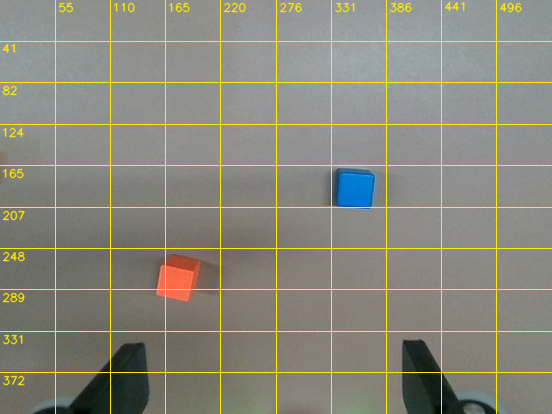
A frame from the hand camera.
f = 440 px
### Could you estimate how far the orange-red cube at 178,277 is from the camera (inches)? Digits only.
25.8

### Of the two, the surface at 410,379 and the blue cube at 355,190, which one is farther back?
blue cube at 355,190

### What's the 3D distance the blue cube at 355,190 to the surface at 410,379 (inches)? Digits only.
18.6

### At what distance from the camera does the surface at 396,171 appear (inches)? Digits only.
25.4

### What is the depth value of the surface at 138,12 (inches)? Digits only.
24.4

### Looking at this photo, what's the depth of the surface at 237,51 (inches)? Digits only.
24.5

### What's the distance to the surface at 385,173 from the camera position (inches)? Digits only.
25.5

